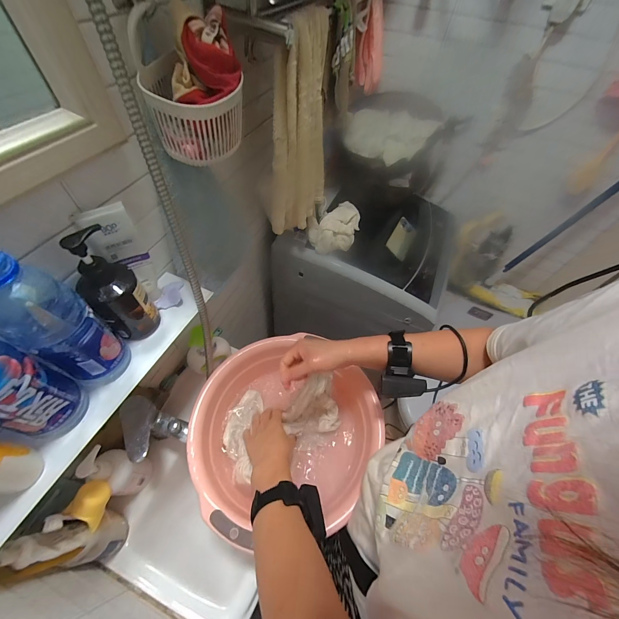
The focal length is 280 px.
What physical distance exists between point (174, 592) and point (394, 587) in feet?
1.46

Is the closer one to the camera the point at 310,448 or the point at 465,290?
the point at 310,448

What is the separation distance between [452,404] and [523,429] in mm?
88

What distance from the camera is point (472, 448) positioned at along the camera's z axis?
266 mm

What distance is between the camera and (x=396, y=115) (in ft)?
2.45

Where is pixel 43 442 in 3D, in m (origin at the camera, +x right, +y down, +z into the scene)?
(-0.321, 0.160, 0.333)

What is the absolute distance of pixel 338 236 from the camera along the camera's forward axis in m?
0.73

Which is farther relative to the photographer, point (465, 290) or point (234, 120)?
point (465, 290)

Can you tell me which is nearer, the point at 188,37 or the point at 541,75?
the point at 188,37

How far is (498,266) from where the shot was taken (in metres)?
1.02

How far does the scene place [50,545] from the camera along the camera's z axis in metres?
0.37

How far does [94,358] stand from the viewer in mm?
338

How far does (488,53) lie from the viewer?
2.212 feet

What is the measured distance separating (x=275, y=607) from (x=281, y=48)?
2.051ft

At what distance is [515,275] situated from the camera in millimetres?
1071

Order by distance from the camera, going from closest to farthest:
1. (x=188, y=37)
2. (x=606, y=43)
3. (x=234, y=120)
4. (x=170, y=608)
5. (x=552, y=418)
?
(x=552, y=418)
(x=188, y=37)
(x=234, y=120)
(x=170, y=608)
(x=606, y=43)

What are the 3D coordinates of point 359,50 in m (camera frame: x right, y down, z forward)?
(0.117, -0.601, 0.643)

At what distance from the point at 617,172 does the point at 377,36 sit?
736 millimetres

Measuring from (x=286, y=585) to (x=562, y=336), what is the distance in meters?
0.34

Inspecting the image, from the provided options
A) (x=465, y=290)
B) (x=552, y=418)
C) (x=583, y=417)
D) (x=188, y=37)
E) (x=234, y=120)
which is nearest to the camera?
(x=583, y=417)

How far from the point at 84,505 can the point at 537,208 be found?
1297 millimetres

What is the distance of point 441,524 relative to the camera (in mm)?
235

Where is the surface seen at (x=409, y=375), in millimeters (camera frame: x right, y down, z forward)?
(154, 103, 429)
